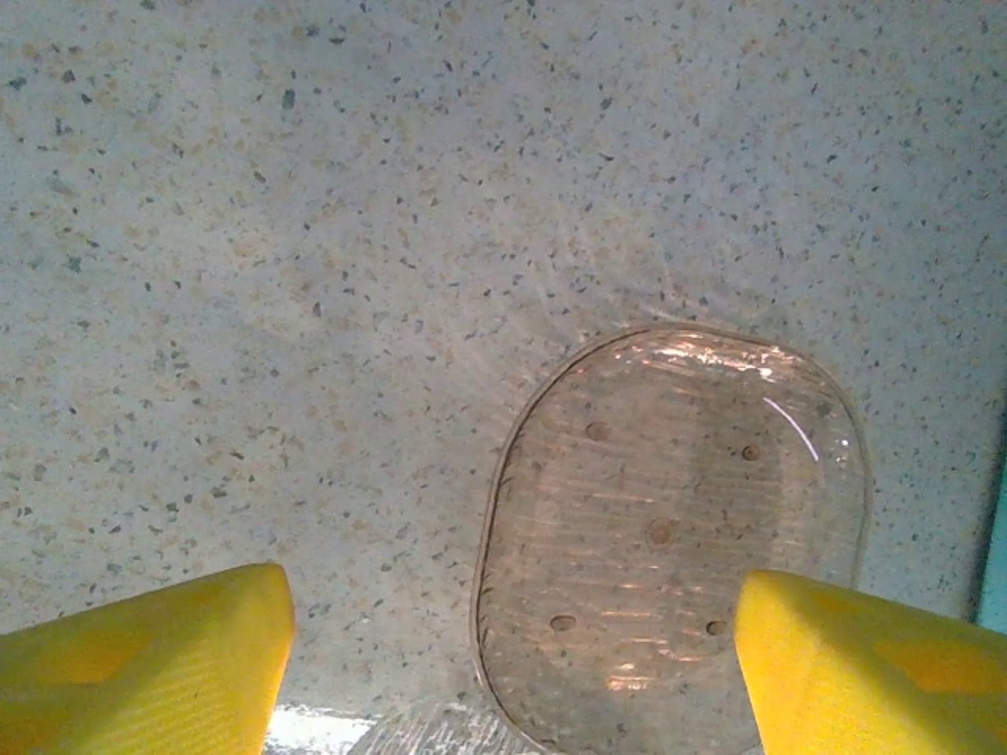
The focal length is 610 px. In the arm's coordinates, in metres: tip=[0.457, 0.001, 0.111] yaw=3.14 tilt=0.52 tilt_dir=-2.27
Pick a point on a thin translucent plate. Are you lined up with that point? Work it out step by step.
Thin translucent plate: pixel (686, 456)
Where the gripper would land: (402, 465)
Offset right in the image ≈ 0.100 m
Offset up in the image ≈ -0.004 m
Image right, in the arm's axes = (cos(yaw), sin(yaw)) = (cos(3.14), sin(3.14)) = (-1.000, 0.002)
Image up, in the arm's axes = (-sin(yaw), cos(yaw)) = (-0.002, -1.000)
Move = offset right × image right + offset up × image up = 0.100 × (-1.000, 0.002) + (-0.004) × (-0.002, -1.000) = (-0.100, 0.004) m
Target = tip + move = (0.457, 0.001) + (-0.100, 0.004) = (0.357, 0.005) m
Distance to move = √((-0.100)² + 0.004²) = 0.100 m
Lined up (within 0.02 m)? 0.100 ≥ 0.02, so no
